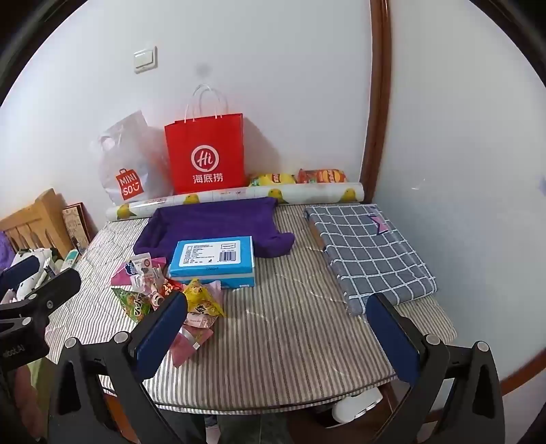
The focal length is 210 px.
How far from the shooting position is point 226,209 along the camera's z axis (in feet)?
1.935

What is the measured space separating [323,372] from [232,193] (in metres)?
0.510

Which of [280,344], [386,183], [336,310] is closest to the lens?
[280,344]

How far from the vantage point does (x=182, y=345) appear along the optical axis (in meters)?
0.244

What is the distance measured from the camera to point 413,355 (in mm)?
59

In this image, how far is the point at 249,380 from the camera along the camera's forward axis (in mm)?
243

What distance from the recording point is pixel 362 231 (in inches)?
19.75

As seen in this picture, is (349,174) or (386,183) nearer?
(386,183)

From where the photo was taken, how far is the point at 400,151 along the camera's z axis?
57.7cm

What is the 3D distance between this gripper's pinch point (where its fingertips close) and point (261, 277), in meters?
0.289

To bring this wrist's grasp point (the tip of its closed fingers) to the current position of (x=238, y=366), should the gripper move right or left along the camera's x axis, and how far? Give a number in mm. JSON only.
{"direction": "left", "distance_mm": 58}

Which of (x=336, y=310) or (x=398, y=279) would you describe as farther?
(x=398, y=279)

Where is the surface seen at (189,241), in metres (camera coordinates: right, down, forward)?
(-0.179, 0.018, 0.404)

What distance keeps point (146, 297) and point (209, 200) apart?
35.3 cm

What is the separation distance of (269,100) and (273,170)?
0.255 meters

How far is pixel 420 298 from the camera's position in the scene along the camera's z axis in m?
0.350

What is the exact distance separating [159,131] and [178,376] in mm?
710

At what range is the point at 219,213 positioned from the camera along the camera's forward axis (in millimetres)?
584

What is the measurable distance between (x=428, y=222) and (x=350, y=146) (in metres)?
0.409

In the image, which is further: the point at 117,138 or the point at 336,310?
the point at 117,138

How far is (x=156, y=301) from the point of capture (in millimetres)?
293

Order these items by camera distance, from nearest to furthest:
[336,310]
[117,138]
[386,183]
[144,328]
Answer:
[144,328]
[336,310]
[117,138]
[386,183]

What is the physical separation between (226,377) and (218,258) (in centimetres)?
20.6

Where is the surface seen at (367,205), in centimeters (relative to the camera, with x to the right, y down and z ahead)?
(27.3, -8.3, 59.7)

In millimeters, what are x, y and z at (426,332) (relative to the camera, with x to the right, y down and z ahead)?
(277, 186, 286)

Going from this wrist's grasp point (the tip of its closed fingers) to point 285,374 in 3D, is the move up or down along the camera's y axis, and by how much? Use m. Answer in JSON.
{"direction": "down", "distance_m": 0.168}

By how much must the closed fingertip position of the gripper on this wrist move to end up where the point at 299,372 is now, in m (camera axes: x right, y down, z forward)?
(0.031, 0.167, 0.128)
